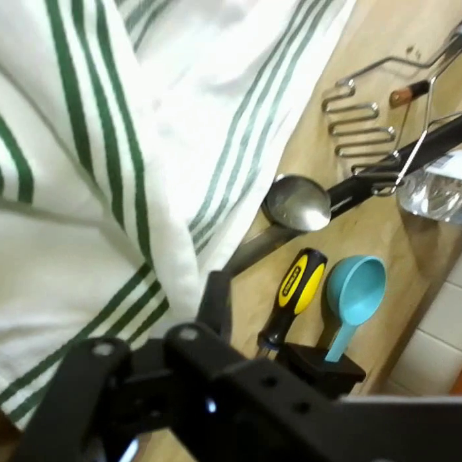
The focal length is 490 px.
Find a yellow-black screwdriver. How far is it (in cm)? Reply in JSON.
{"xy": [300, 283], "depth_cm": 41.5}
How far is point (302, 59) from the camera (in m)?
0.367
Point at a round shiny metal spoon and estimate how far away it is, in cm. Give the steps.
Location: (298, 202)
Edges: (290, 228), (308, 178)
Apparent size = √((308 - 290)² + (228 - 178)²) = 53 px
Physical size ≈ 4.4 cm
Distance from the camera = focal length · physical size / apparent size = 490 · 4.4 / 53 = 40.7 cm
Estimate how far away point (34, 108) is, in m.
0.214
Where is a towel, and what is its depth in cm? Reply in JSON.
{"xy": [44, 214], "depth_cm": 24.7}
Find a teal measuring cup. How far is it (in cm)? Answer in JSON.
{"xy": [356, 283], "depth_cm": 48.1}
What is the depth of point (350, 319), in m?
0.476
